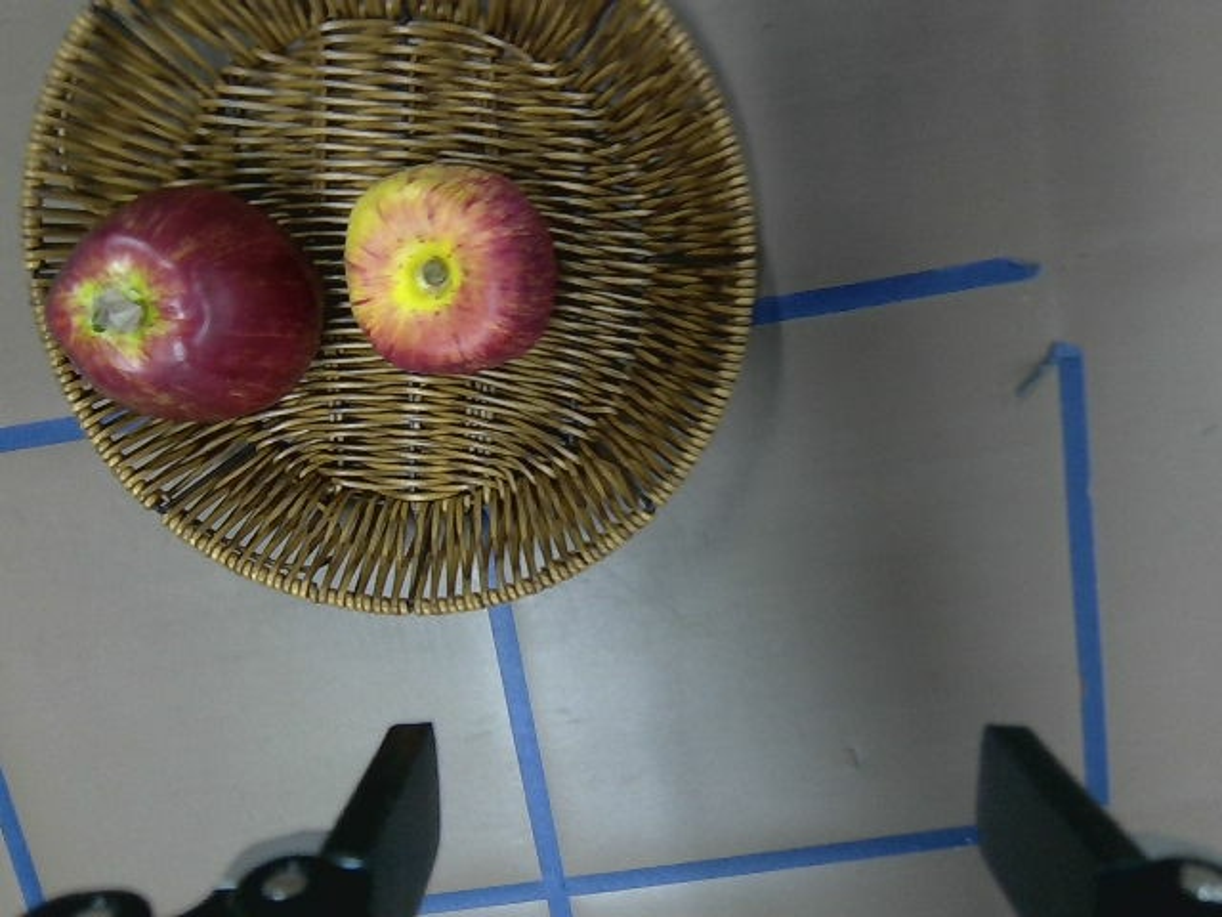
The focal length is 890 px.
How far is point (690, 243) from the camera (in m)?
0.317
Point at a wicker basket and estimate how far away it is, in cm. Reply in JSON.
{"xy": [392, 491], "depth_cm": 35.4}
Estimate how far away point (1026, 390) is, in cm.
34.8
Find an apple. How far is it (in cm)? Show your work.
Location: (447, 247)
Edge pixels: (346, 269), (556, 269)
Apparent span = 556 − 346 = 210 px
Physical span ≈ 6.5 cm
Depth = focal length × physical span ÷ apparent span = 890 × 6.5 ÷ 210 = 27.5 cm
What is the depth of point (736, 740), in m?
0.385
